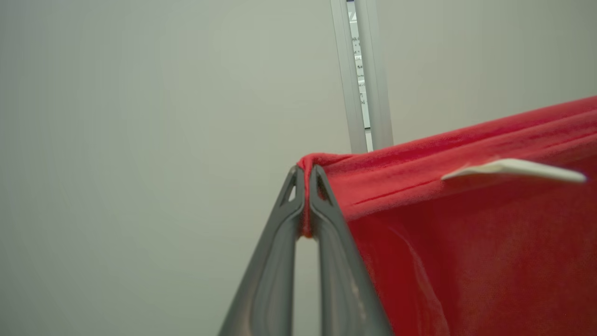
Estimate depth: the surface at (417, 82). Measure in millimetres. 423 mm
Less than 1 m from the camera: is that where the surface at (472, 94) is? yes
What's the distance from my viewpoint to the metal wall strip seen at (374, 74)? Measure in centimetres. 42.1 cm
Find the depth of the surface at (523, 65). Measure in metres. 0.421 m
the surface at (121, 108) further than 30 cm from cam yes
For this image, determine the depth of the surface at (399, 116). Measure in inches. 16.7 in
